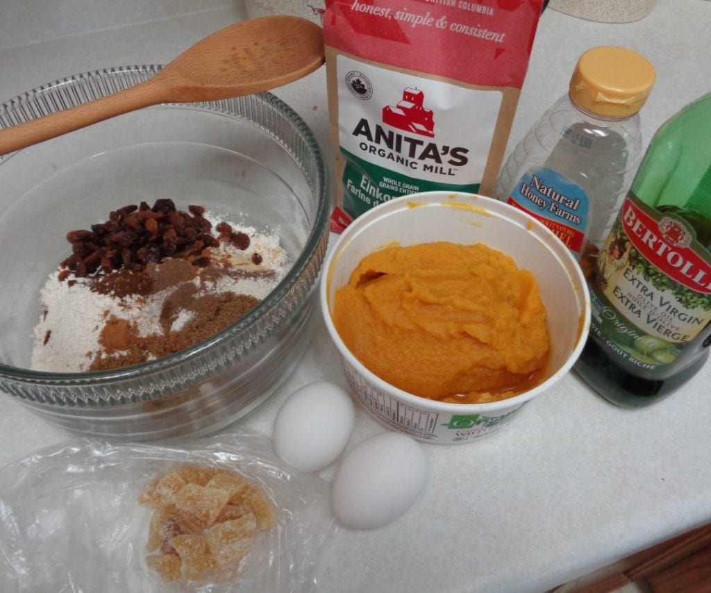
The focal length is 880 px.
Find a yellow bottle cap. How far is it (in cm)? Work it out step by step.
Pixel: (612, 82)
Edge pixels: (569, 86), (655, 77)
Size in pixels = √((655 − 569)² + (86 − 77)²) = 86 px
Real size ≈ 4.2 cm
Distance from the camera = focal length × real size ÷ size in pixels = 880 × 4.2 ÷ 86 = 43.0 cm
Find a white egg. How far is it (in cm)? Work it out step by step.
Pixel: (378, 480)
Edge pixels: (339, 520), (416, 442)
Size in pixels = √((416 − 339)² + (520 − 442)²) = 110 px
Real size ≈ 5.5 cm
Distance from the camera = focal length × real size ÷ size in pixels = 880 × 5.5 ÷ 110 = 44.0 cm
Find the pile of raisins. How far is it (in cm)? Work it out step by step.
Pixel: (146, 239)
Edge pixels: (62, 262), (248, 235)
Size in pixels = √((248 − 62)² + (262 − 235)²) = 188 px
Real size ≈ 11.4 cm
Distance from the camera = focal length × real size ÷ size in pixels = 880 × 11.4 ÷ 188 = 53.4 cm
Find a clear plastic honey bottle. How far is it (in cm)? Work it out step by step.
Pixel: (582, 148)
Edge pixels: (550, 228), (626, 48)
Size in pixels = √((626 − 550)² + (228 − 48)²) = 195 px
Real size ≈ 11.0 cm
Distance from the camera = focal length × real size ÷ size in pixels = 880 × 11.0 ÷ 195 = 49.6 cm
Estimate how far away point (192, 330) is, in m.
0.488
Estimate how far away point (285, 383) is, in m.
0.504
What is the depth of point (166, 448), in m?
0.468
